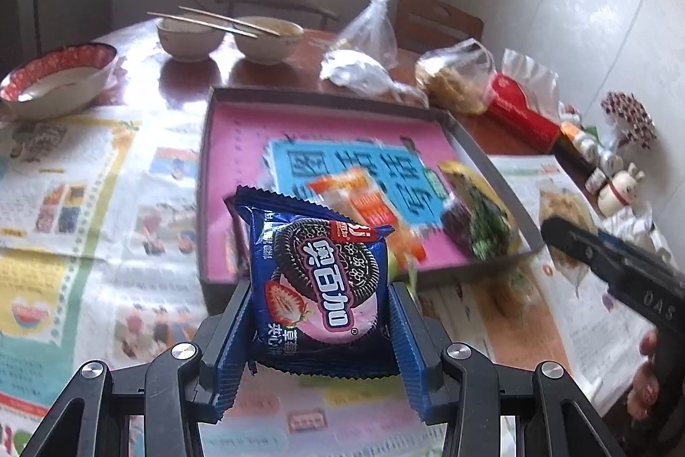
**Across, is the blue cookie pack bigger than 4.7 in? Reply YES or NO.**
NO

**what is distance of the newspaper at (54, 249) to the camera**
6.9 in

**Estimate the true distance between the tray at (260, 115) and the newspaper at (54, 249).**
9.5 in

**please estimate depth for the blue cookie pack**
4.4 in

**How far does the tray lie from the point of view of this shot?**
13.0 in

